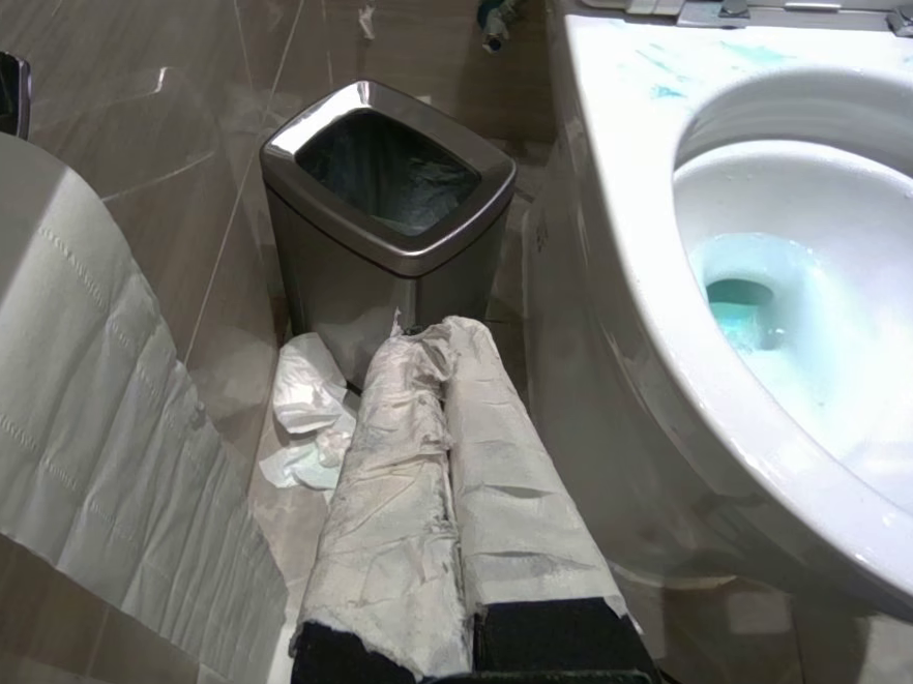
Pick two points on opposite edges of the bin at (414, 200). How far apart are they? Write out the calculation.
Physical size ~ 27.3 cm
Edge pixels: (283, 276), (501, 151)
Apparent size = sqrt((501 - 283)**2 + (276 - 151)**2) = 251 px
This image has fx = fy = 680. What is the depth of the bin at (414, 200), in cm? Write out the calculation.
Depth = focal length * physical size / apparent size = 680 * 27.3 / 251 = 74.0 cm
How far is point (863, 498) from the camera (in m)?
0.343
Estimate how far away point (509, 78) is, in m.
1.030
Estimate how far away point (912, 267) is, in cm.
56.9
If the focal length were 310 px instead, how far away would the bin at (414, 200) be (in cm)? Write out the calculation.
Depth = focal length * physical size / apparent size = 310 * 27.3 / 251 = 33.7 cm
